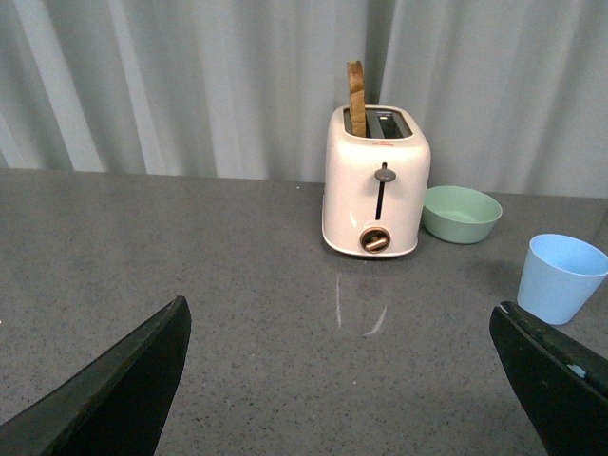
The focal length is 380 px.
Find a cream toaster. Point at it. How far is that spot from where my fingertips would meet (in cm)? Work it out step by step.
Where the fingertips would meet: pixel (336, 313), depth ≈ 10.2 cm
Cream toaster: pixel (376, 173), depth ≈ 43.8 cm
Forward = object depth - fingertip depth = 43.8 - 10.2 = 33.6 cm
Right of the fingertips ≈ 7.5 cm
Down from the fingertips ≈ -9.1 cm
Straight-line distance = √(forward² + right² + down²) = √(33.6² + 7.5² + (-9.1)²) = 35.6 cm
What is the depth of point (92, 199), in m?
0.689
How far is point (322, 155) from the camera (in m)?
0.707
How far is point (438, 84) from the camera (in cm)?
64.0
